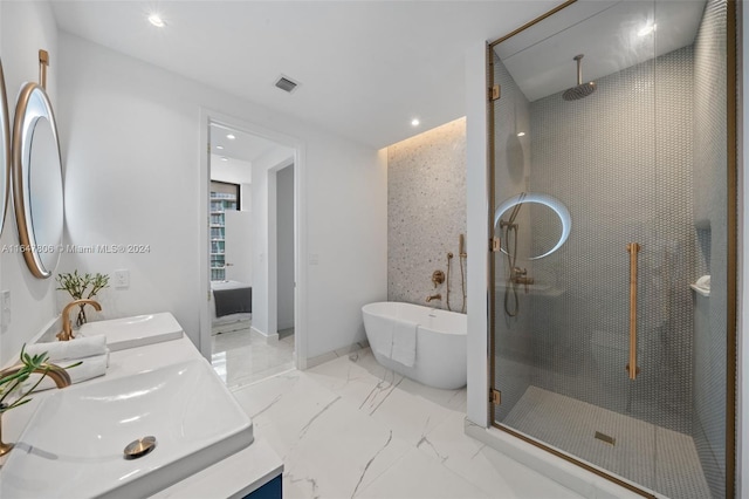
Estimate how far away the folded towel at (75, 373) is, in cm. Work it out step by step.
Endpoints: (24, 382), (108, 364)
Real span ≈ 30.7 cm
Apparent span = √((108 − 24)² + (382 − 364)²) = 86 px
Focal length ≈ 280 px
Distance from the camera = focal length × real span / apparent span = 280 × 30.7 / 86 = 100.0 cm
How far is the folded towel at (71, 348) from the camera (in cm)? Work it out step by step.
Endpoints: (24, 351), (106, 339)
Real span ≈ 31.2 cm
Apparent span = √((106 − 24)² + (351 − 339)²) = 83 px
Distance from the camera = focal length × real span / apparent span = 280 × 31.2 / 83 = 105.3 cm
